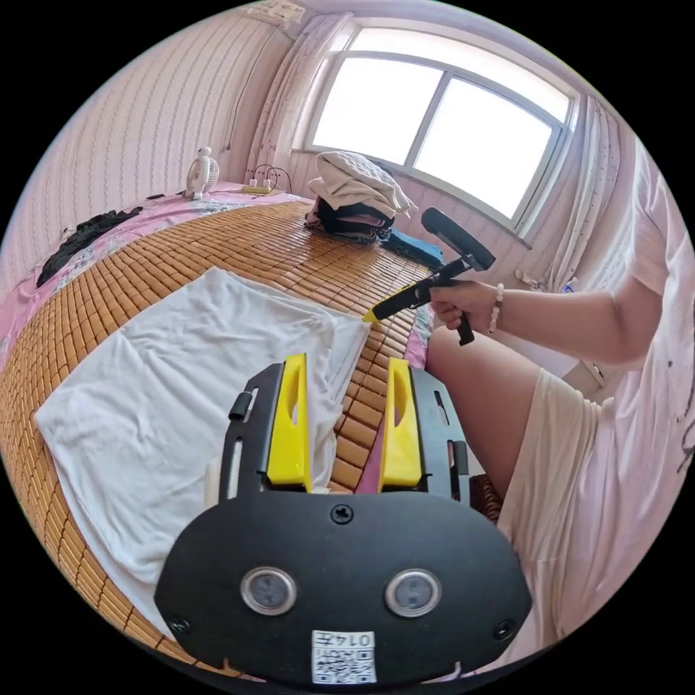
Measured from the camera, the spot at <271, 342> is 0.303 m away.
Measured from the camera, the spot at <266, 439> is 0.070 m away.
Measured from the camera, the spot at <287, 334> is 0.322 m away.
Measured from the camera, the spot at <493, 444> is 0.282 m away.
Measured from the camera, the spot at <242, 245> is 0.510 m away.
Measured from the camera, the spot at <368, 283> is 0.536 m away.
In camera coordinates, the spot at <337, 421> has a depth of 0.255 m.
